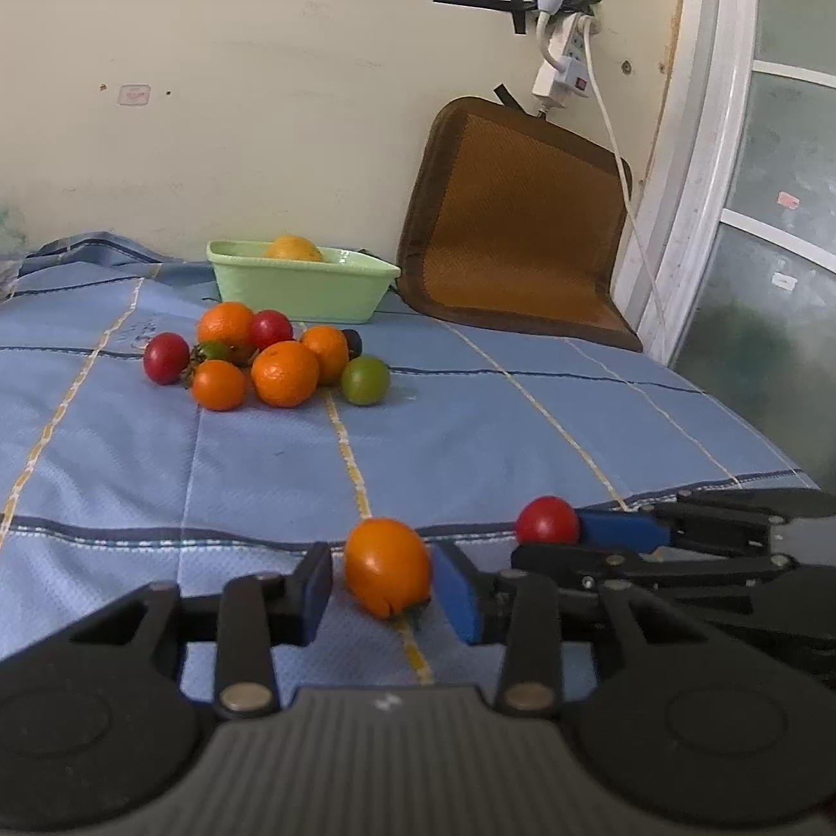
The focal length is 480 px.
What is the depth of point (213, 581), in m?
0.154
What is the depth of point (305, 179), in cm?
48.5
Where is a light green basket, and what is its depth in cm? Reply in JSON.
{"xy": [341, 289], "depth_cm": 38.9}
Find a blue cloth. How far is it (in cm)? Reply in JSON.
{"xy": [34, 480], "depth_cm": 16.7}
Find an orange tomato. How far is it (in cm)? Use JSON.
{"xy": [388, 570], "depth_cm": 14.0}
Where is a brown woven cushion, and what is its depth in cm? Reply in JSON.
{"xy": [516, 213], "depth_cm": 56.7}
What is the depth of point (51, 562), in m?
0.139
